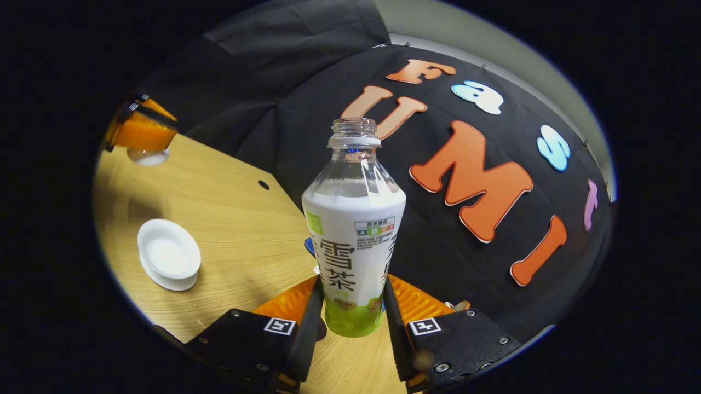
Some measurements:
true distance the point at (326,184) to the wooden table near (229,229)	32.6 centimetres
range delta the wooden table near (229,229) minus the point at (275,318)	22.7 centimetres
the point at (237,290) z-depth	19.0 centimetres
line length the point at (275,318) to the point at (334,165)	9.4 centimetres
